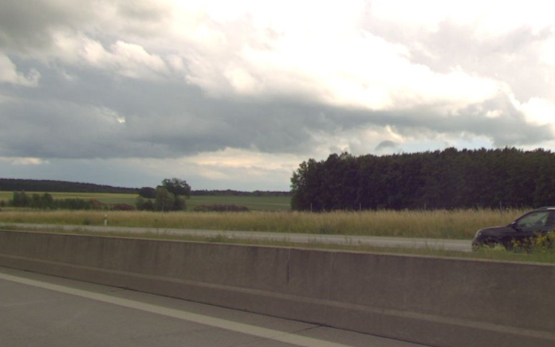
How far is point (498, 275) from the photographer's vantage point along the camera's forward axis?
5.31 m

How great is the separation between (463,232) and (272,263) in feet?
79.8

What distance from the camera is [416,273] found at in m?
6.03

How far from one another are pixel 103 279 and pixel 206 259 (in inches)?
129

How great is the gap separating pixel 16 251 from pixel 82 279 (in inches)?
157

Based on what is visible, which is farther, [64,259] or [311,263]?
[64,259]

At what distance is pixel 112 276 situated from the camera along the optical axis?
1123 cm

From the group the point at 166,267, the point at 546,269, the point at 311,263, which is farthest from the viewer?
the point at 166,267

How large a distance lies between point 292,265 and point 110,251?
5.22m

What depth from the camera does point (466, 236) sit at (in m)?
29.3

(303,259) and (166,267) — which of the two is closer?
(303,259)

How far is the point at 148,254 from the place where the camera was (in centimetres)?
1046

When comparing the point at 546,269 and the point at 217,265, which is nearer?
the point at 546,269

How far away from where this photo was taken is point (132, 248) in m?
10.9

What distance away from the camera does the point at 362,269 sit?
6.63 meters

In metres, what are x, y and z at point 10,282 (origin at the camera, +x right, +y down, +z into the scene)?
(-5.37, 2.17, 12.58)

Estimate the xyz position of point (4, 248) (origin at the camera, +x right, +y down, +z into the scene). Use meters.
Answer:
(-6.94, 1.92, 16.01)

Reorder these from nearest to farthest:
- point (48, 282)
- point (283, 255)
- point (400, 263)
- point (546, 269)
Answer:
1. point (546, 269)
2. point (400, 263)
3. point (283, 255)
4. point (48, 282)

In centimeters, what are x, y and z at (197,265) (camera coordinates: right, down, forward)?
(-122, 142, 927)

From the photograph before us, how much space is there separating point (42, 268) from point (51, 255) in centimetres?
42

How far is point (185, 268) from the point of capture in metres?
9.53

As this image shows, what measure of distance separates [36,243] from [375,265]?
1040 cm

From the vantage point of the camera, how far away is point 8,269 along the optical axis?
49.8 ft
